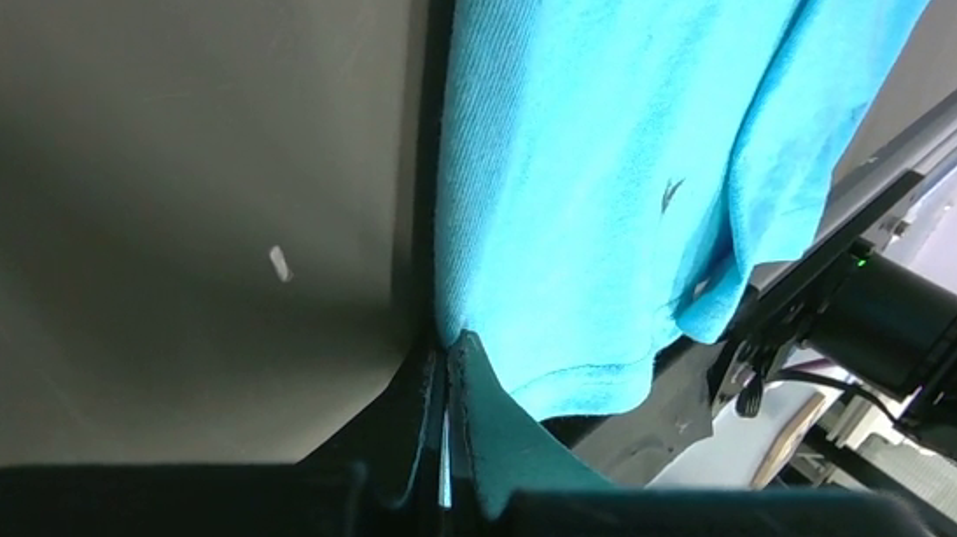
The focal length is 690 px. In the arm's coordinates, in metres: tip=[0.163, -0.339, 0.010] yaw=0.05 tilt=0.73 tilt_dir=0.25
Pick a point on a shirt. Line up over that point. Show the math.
Shirt: at (625, 67)
Going straight down, the gripper lands at: (441, 344)
Gap right in the picture: about 0.046 m
Gap up in the picture: about 0.052 m
Picture right, in the arm's axes = (cos(yaw), sin(yaw)) = (cos(0.05), sin(0.05)) = (0.999, 0.050)
Picture up, in the arm's axes = (-sin(yaw), cos(yaw)) = (-0.050, 0.999)
Move = gap right * picture right + gap up * picture up = 0.046 * (0.999, 0.050) + 0.052 * (-0.050, 0.999) = (0.043, 0.054) m
New position = tip + move = (0.163, -0.339) + (0.043, 0.054) = (0.206, -0.285) m
Distance to move = sqrt(0.043^2 + 0.054^2) = 0.069 m
Lined up before moving (within 0.02 m)? 0.069 >= 0.02, so no
